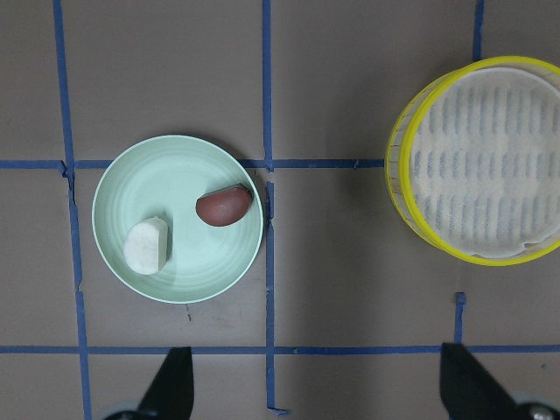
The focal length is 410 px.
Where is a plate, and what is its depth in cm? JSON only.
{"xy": [158, 178], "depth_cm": 48.5}
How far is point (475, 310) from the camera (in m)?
0.514
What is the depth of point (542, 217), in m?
0.452
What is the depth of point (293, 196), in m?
0.493
